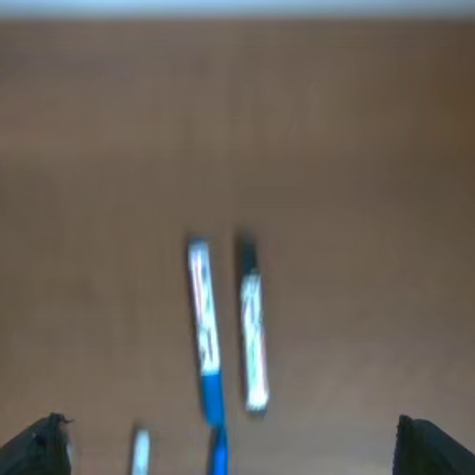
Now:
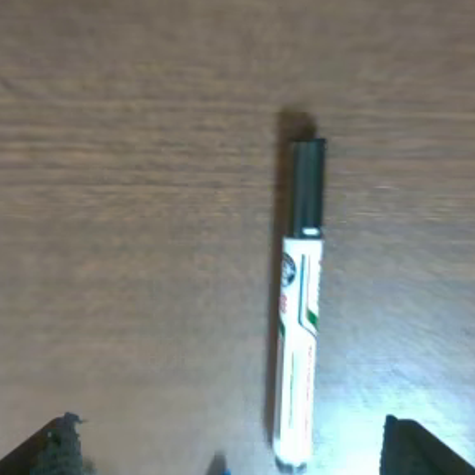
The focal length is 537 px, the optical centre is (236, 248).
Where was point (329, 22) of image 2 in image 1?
[256, 187]
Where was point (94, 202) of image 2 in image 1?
[151, 274]
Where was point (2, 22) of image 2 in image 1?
[110, 196]
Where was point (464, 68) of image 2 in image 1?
[321, 202]
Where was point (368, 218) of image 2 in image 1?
[287, 274]
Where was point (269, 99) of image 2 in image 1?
[233, 222]
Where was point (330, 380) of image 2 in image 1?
[279, 363]
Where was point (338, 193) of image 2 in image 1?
[271, 263]
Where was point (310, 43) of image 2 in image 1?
[249, 197]
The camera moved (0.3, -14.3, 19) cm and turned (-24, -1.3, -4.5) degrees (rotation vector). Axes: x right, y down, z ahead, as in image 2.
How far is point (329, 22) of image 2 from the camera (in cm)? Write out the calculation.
Match in image 1: (256, 187)
Lens distortion: small
With the camera's turn undone = (256, 187) rotated by (24, 1.3, 4.5) degrees = (288, -65)
Disparity in y = -65 - 22 = -87 px
Pixels from centre = -65 - 248 = -313 px
Depth = (focal length * move down - pixels from centre * move ahead) / disparity = (537 * (-14.3) - (-313) * 19) / (-87) = (-7679.1 - (-5947)) / (-87) = -1732.1 / (-87) = 19.9 cm
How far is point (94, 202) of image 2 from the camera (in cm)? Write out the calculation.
Match in image 1: (151, 274)
Lens distortion: small
With the camera's turn undone = (151, 274) rotated by (24, 1.3, 4.5) degrees = (165, 33)
Disparity in y = 33 - 202 = -169 px
Pixels from centre = 33 - 248 = -215 px
Depth = (focal length * move down - pixels from centre * move ahead) / disparity = (537 * (-14.3) - (-215) * 19) / (-169) = (-7679.1 - (-4085)) / (-169) = -3594.1 / (-169) = 21.3 cm
